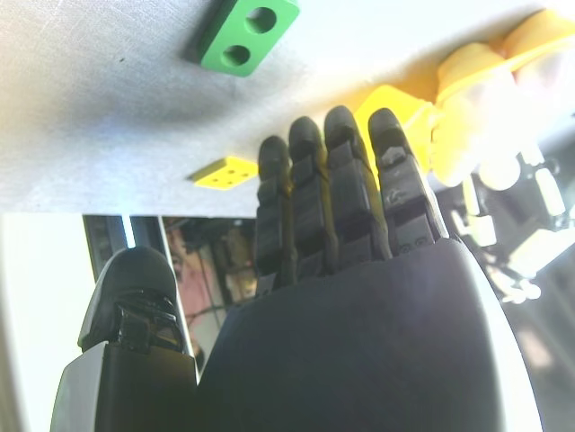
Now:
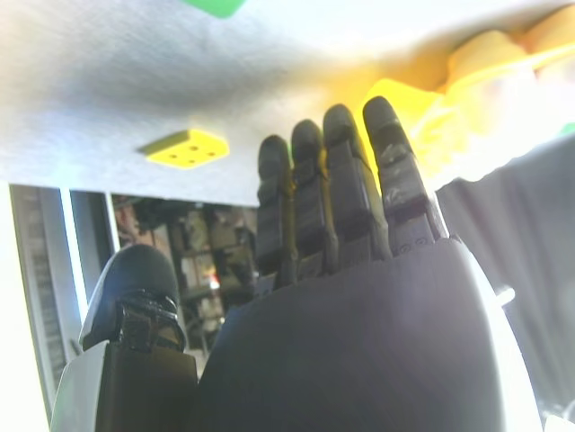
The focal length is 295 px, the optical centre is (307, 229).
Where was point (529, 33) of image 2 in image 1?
[506, 41]
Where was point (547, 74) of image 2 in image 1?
[524, 74]
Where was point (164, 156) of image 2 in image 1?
[208, 180]
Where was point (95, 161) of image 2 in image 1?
[155, 190]
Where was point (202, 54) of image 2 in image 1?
[232, 100]
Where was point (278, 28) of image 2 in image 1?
[287, 73]
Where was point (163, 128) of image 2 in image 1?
[206, 158]
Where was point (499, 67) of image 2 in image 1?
[478, 74]
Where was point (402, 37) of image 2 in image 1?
[391, 62]
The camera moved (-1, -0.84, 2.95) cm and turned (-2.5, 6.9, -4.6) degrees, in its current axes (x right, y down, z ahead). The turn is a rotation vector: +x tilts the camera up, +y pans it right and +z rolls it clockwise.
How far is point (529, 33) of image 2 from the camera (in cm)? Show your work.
In image 1: (506, 41)
Lens distortion: small
Corrected for the turn = (506, 41) rotated by (2.5, -6.9, 4.6) degrees = (476, 52)
Shift in x = 476 - 529 = -53 px
Pixels from centre = 476 - 307 = 169 px
Depth = (focal length * move right - pixels from centre * move ahead) / shift = (295 * (-1) - 169 * 2.95) / (-53) = (-295 - 498.55) / (-53) = -793.55 / (-53) = 15.0 cm
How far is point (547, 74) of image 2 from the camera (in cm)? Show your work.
In image 1: (524, 74)
Lens distortion: small
Corrected for the turn = (524, 74) rotated by (2.5, -6.9, 4.6) degrees = (489, 86)
Shift in x = 489 - 547 = -58 px
Pixels from centre = 489 - 307 = 182 px
Depth = (focal length * move right - pixels from centre * move ahead) / shift = (295 * (-1) - 182 * 2.95) / (-58) = (-295 - 536.9) / (-58) = -831.9 / (-58) = 14.3 cm
